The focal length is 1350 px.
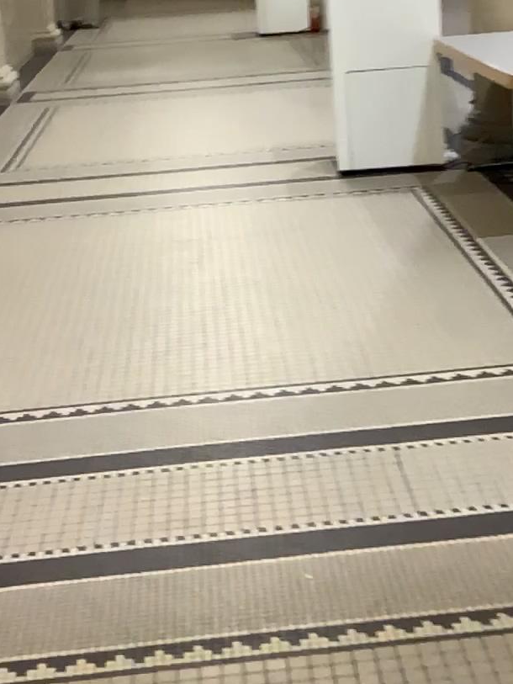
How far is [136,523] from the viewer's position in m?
3.44

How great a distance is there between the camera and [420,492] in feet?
11.4

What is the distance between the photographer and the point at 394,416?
13.1 ft

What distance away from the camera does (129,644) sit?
2.89 meters
